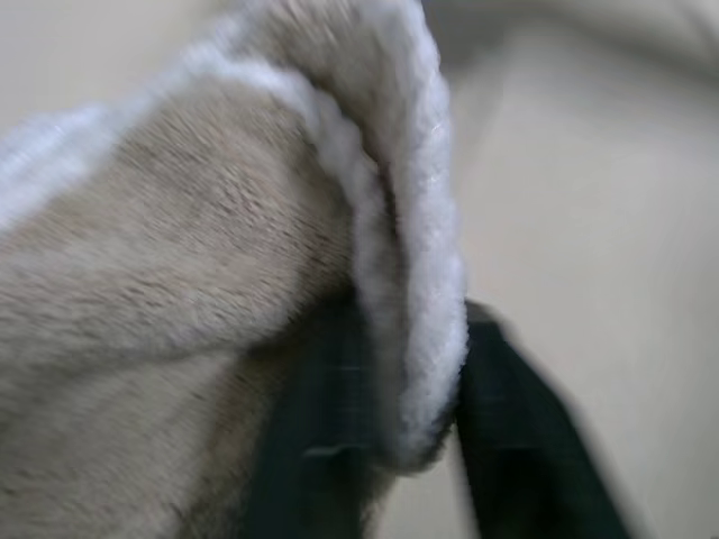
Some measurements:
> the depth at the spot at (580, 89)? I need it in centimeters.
19.3 centimeters or so.
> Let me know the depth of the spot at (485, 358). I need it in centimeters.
That's 6.9 centimeters.
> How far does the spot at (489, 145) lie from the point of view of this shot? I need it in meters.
About 0.168 meters from the camera.
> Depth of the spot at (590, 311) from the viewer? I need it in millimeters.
I'd estimate 143 millimeters.
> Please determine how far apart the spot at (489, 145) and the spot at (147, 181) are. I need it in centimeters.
approx 12.6 centimeters
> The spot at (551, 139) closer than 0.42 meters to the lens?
yes
